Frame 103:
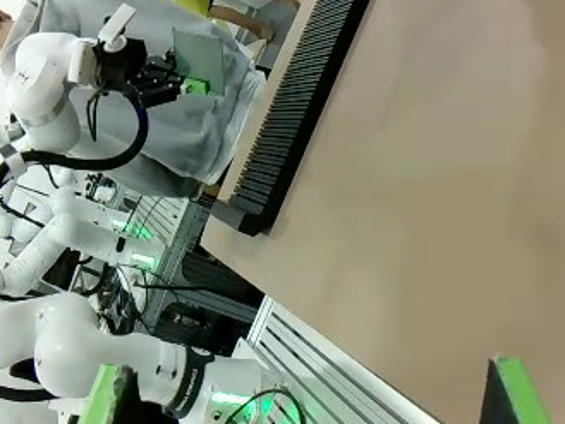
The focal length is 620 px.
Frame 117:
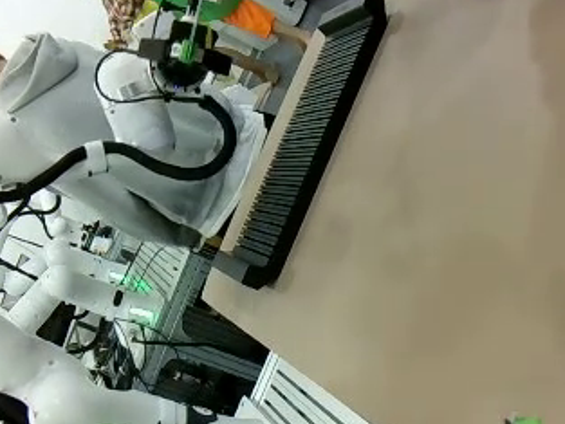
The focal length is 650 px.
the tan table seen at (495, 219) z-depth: 548 mm
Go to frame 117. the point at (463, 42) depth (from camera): 727 mm
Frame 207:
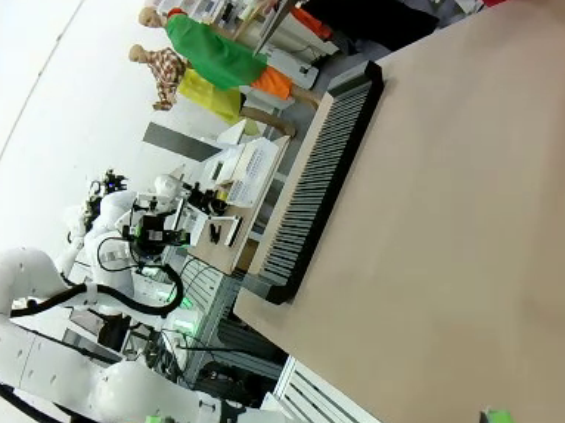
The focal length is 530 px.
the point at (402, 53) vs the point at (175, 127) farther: the point at (175, 127)
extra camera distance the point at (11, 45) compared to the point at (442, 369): 3864 mm
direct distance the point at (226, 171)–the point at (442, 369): 2277 mm
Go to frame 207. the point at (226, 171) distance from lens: 2701 mm
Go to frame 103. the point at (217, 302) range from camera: 2171 mm
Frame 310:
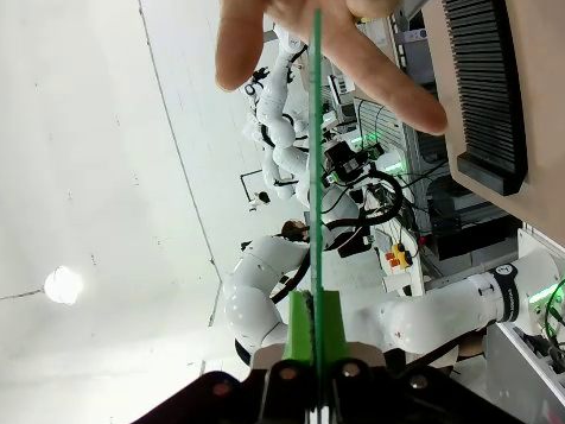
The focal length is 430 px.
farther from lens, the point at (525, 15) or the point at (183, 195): the point at (183, 195)
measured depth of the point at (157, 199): 5061 mm
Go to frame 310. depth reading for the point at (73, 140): 4595 mm
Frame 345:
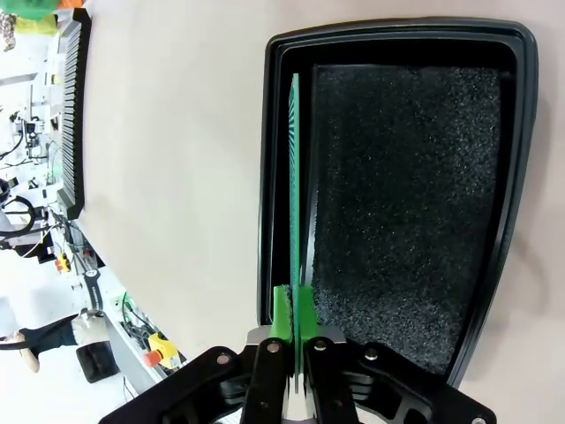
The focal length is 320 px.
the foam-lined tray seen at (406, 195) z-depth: 149 mm
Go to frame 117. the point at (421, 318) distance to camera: 585 mm
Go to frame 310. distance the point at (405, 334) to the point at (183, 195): 4551 mm
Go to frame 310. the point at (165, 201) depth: 5084 mm
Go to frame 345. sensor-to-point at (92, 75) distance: 501 mm
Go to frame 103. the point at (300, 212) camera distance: 864 mm
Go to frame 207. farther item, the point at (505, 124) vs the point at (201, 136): the point at (201, 136)
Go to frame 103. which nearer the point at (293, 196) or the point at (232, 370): the point at (293, 196)
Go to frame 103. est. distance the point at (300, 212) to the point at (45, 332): 451 mm
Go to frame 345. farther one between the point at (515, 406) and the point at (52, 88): the point at (52, 88)
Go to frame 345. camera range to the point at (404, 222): 152 mm
